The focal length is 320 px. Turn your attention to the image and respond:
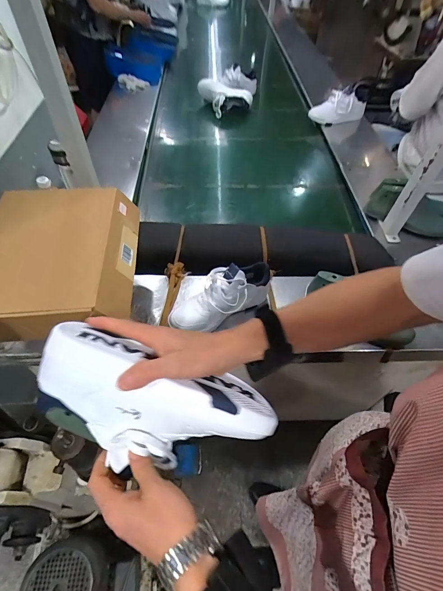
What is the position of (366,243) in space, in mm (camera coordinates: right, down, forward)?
(416, -150, 916)

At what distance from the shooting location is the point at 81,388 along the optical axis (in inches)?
13.22

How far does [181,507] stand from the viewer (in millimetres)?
309

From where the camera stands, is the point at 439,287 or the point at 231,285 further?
the point at 231,285

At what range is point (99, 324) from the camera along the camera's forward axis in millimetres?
382

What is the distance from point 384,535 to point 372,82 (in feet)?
7.149

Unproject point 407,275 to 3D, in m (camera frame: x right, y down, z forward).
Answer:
(0.194, -0.021, 0.334)

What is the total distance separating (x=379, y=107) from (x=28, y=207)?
212.2 cm

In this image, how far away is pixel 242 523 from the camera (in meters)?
1.099

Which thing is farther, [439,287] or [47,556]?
[47,556]

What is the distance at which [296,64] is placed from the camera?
6.626 feet

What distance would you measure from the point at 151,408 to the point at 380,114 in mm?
2361

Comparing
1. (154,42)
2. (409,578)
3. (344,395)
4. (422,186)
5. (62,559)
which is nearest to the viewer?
(409,578)

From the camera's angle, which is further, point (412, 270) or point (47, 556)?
point (47, 556)

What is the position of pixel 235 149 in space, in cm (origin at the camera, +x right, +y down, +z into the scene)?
(6.4, -65.7, 143.3)

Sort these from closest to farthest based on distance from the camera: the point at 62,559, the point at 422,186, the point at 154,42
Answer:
the point at 62,559 < the point at 422,186 < the point at 154,42

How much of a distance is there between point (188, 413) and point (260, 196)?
0.956 m

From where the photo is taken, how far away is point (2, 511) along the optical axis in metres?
0.481

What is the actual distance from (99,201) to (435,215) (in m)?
0.985

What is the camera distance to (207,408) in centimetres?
33.1

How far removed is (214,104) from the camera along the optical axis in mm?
1490

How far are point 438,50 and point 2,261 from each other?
1496 millimetres

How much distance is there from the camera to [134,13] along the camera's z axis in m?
1.900
